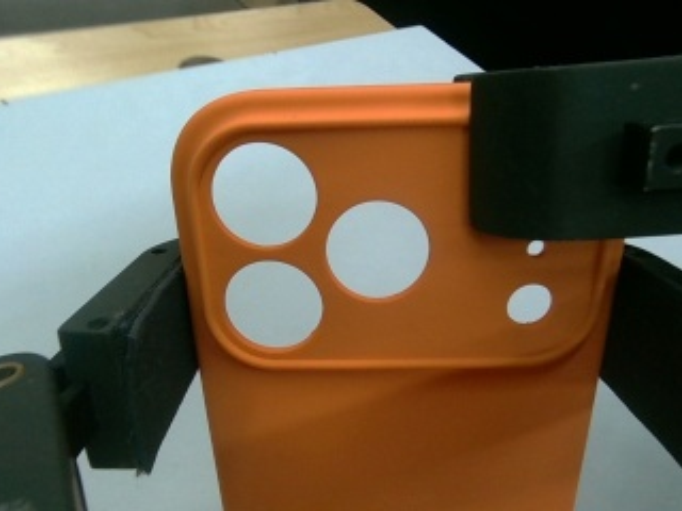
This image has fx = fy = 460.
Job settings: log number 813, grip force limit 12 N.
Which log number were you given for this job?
813
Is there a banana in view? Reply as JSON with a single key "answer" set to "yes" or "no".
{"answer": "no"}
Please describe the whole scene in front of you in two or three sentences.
An orange panel with several round holes, which looks like a phone case, stands upright in the middle of the view with dark gripper parts around it. Behind it is a pale white surface, with a strip of light wood and a dark area at the top.
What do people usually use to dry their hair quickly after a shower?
A hair dryer
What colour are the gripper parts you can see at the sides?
They are black.
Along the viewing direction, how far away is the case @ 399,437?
3.3 inches
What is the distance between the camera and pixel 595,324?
2.9 inches
